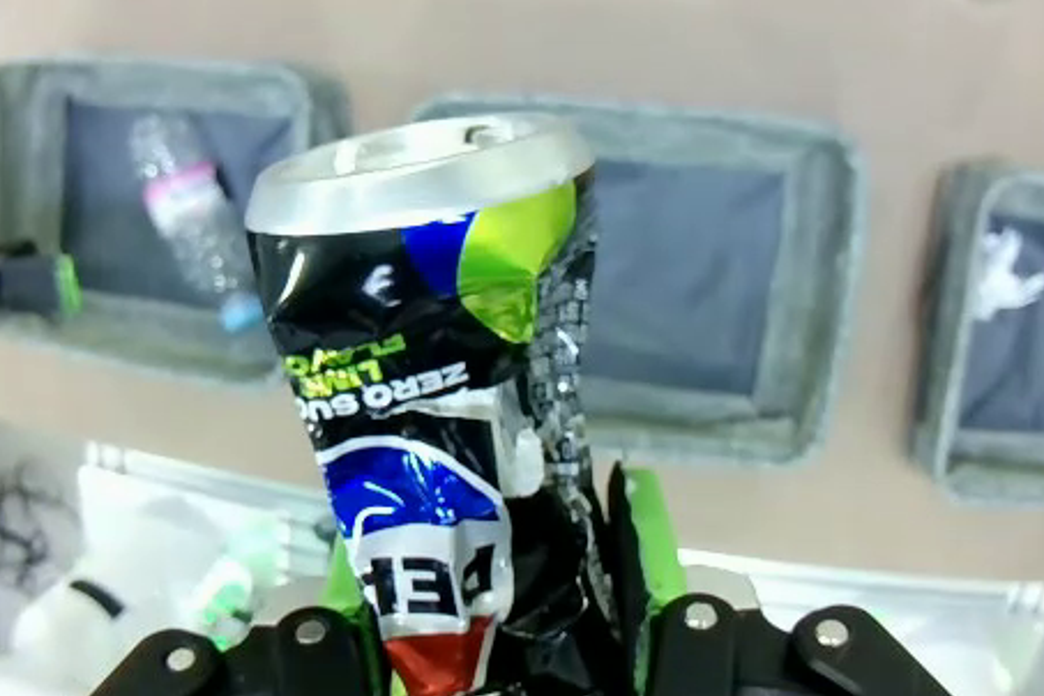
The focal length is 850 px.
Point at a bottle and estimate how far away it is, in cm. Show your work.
Location: (192, 210)
Opposite edges: (144, 115), (250, 326)
Apparent span = sqrt((250 - 144)^2 + (326 - 115)^2) = 236 px
Physical span: about 17.6 cm
Distance from the camera = focal length * physical span / apparent span = 850 * 17.6 / 236 = 63.4 cm
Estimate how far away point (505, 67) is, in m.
0.574
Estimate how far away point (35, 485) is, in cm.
182.3
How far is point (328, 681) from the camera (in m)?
0.097
